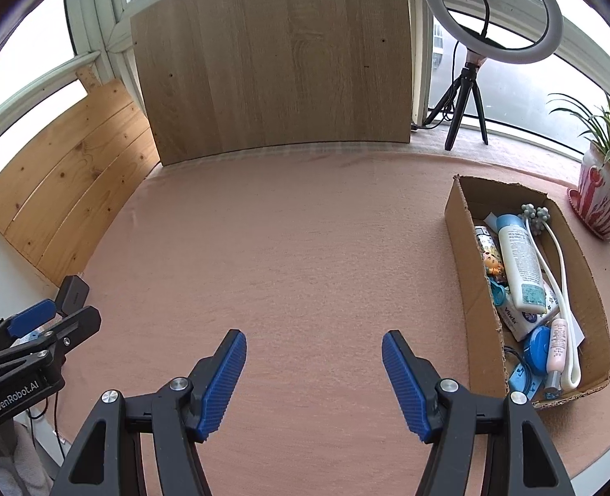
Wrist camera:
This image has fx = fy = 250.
### How far back from the lens is the pink cloth at <312, 250> (cm)? Return JSON.
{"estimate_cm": 29}

### Judging from the image, how far is the pink cloth at <312, 250> from the spot at pixel <326, 124> (cm)? Return JSON.
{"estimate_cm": 28}

### Along the viewing direction, how far away is the spot at pixel <323, 243> (cm)? Return JSON.
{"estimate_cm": 29}

### Which one is deeper in the image, the spot at pixel <220, 410> or the spot at pixel <368, 373>? Return JSON.
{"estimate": "spot at pixel <368, 373>"}

